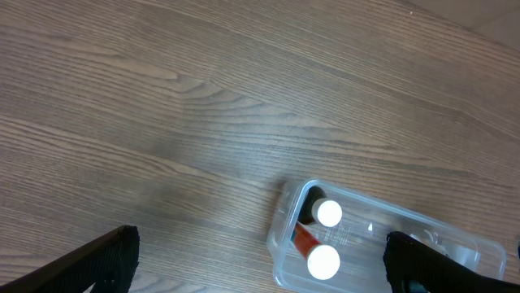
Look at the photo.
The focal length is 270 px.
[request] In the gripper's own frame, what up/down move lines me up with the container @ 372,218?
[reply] down by 22 cm
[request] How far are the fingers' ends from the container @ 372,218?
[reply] approx. 40 cm
